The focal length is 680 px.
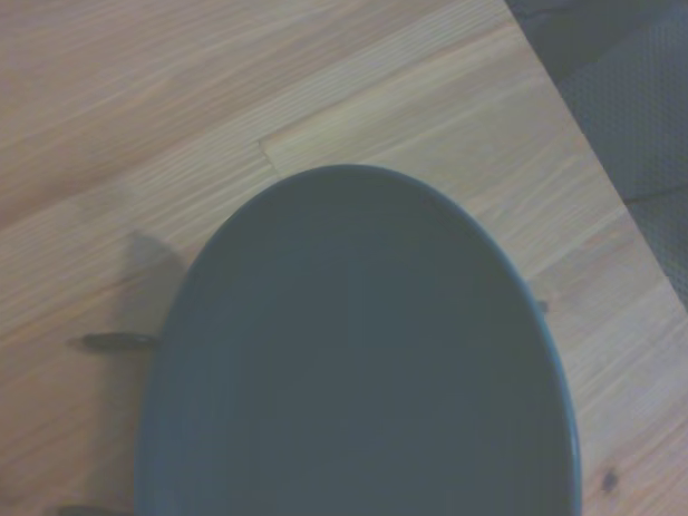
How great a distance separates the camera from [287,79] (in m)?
0.36

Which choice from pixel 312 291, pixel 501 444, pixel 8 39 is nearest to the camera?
pixel 501 444

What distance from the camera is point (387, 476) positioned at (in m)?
0.23

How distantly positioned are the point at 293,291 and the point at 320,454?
0.06 meters

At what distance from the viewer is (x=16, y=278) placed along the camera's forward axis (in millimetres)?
303

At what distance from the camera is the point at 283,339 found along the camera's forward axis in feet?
0.86

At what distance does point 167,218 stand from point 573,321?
23.0 centimetres

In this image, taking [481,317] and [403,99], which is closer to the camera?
[481,317]

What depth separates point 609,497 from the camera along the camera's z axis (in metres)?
0.38

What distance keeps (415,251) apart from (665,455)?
0.26 m

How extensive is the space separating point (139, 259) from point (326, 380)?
12.3 centimetres

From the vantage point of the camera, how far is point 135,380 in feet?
1.02

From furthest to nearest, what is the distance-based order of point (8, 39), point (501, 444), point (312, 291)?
point (8, 39), point (312, 291), point (501, 444)

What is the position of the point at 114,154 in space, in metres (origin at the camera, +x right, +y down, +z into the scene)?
(-0.108, -0.049, 0.326)

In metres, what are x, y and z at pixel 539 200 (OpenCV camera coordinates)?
(0.113, -0.034, 0.398)

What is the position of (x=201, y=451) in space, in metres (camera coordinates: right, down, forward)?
(-0.057, 0.078, 0.278)

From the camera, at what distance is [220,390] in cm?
27.7

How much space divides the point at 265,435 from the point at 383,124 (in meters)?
0.19

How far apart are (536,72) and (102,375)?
0.30 m

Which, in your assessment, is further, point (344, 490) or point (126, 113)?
point (126, 113)

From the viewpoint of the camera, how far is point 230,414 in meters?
0.28

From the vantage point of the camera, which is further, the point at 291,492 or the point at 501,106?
the point at 501,106

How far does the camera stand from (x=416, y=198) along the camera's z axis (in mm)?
217
